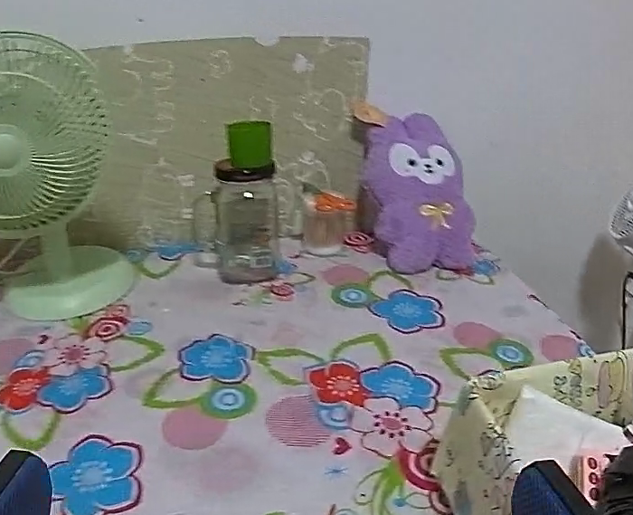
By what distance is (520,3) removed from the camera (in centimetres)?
73.1

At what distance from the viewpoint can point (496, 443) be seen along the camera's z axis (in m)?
0.285

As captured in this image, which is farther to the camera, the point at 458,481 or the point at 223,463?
the point at 223,463

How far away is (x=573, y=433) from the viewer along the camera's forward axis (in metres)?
0.324

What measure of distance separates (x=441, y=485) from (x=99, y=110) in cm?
44.0

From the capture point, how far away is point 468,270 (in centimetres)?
70.5

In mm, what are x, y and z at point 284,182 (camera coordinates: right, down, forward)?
(-44, -105, 772)

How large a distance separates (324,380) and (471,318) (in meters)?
0.198

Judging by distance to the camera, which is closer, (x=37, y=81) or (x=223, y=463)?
(x=223, y=463)

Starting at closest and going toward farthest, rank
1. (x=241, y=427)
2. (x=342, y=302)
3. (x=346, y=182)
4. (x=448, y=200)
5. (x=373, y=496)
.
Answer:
(x=373, y=496)
(x=241, y=427)
(x=342, y=302)
(x=448, y=200)
(x=346, y=182)

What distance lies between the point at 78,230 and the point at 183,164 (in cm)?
17.6

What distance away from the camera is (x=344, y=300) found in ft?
2.059

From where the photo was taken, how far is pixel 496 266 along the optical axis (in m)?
0.719

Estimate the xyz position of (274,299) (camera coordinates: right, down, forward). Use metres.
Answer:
(-0.048, 0.047, 0.630)

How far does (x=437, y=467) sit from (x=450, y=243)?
37.7 cm

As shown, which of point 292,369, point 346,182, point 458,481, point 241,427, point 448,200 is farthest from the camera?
point 346,182

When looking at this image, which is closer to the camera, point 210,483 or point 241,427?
point 210,483

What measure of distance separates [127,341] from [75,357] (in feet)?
0.185

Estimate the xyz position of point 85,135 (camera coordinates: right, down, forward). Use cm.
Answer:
(-21.6, -11.9, 48.8)

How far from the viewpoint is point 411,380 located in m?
0.492

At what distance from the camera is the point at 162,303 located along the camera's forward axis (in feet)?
2.025

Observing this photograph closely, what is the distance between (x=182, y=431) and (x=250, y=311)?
19.7cm

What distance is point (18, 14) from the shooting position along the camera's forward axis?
23.31 inches
